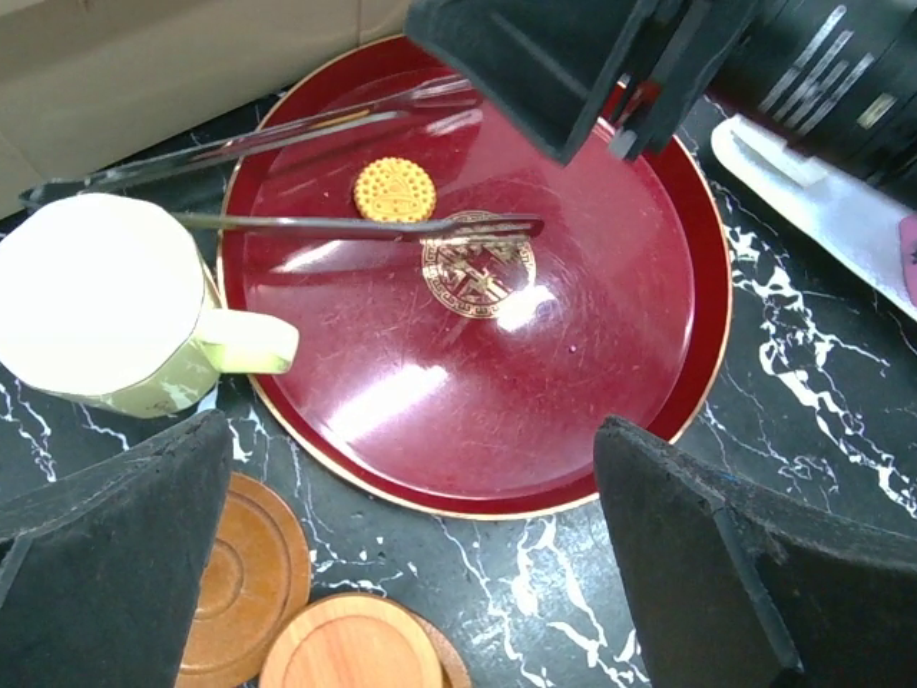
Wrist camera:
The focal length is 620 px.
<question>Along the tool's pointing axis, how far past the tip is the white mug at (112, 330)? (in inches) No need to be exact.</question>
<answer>Close to 3in.</answer>
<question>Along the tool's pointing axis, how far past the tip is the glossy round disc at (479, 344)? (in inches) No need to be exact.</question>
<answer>Close to 6in.</answer>
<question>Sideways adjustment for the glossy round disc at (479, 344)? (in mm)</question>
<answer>37mm right, roughly.</answer>
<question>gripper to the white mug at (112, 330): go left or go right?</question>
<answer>It's left for the white mug at (112, 330).</answer>
